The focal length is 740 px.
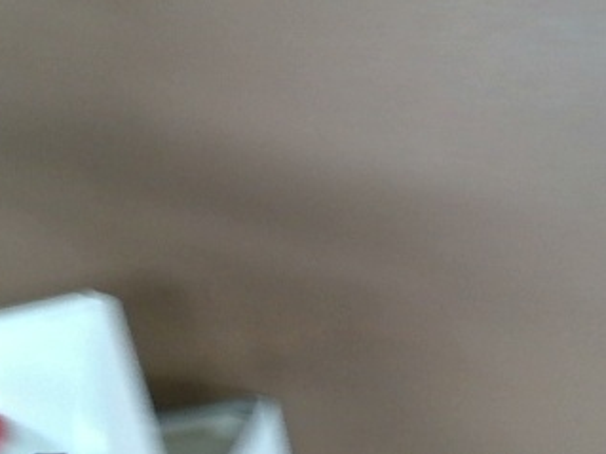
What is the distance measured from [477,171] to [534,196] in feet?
0.12

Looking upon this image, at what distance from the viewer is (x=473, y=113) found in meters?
0.43

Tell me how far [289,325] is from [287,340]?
0.034ft

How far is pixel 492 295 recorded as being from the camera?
446 millimetres

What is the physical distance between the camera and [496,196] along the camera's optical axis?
435 mm

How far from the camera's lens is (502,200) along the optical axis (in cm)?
43.4

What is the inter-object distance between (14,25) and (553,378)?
0.40 meters

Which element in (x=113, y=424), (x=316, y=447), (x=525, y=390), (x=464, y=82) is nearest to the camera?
(x=113, y=424)

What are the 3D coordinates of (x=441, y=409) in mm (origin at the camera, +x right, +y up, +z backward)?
(88, -116, -465)

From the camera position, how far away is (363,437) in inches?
18.79

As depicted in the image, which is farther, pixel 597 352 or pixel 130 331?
pixel 130 331

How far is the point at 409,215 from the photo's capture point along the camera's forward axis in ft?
1.46

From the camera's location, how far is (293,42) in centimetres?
43.8

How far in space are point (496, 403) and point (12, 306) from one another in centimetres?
32.5

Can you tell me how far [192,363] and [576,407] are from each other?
24.6 cm

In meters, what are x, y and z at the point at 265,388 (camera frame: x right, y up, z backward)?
(-0.024, -0.105, -0.483)

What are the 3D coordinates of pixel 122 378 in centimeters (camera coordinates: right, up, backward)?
(-8.1, -6.9, -33.9)

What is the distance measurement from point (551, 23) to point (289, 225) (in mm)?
195

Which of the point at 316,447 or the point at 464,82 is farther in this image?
the point at 316,447

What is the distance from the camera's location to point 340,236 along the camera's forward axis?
0.46 metres

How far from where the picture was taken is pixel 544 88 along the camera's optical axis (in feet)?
1.37

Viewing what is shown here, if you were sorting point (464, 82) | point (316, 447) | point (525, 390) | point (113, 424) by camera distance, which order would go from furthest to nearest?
point (316, 447) > point (525, 390) > point (464, 82) > point (113, 424)

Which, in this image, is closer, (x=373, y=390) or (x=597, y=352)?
(x=597, y=352)
